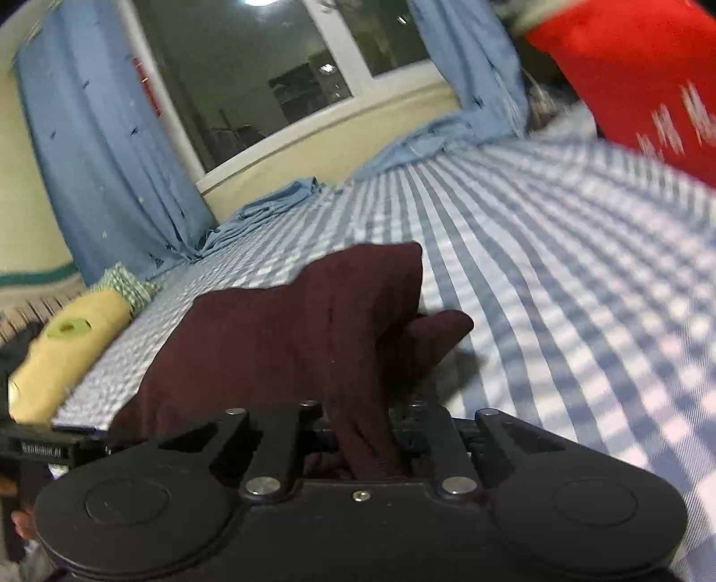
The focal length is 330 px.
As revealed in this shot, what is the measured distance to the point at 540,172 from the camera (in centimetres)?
46.2

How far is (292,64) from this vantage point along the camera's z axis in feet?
3.81

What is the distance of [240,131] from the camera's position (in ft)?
4.31

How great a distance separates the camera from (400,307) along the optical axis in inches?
7.18

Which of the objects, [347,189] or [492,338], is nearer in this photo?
[492,338]

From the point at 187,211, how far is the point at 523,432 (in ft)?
4.74

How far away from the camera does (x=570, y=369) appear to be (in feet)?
0.56

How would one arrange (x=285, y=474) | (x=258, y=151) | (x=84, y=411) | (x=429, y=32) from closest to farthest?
1. (x=285, y=474)
2. (x=84, y=411)
3. (x=429, y=32)
4. (x=258, y=151)

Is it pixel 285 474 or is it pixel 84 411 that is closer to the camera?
pixel 285 474

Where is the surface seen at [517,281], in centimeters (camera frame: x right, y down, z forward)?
(13.0, -2.3, 26.1)

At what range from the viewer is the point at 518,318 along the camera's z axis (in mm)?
225

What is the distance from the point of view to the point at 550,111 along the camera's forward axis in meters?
0.74

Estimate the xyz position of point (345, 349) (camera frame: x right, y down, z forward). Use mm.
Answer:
(-7, 18, 147)

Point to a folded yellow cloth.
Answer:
[72,349]

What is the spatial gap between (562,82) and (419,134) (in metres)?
0.56

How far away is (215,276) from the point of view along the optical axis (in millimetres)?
819

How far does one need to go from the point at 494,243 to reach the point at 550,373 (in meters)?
0.19

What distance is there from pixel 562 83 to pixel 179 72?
1657mm
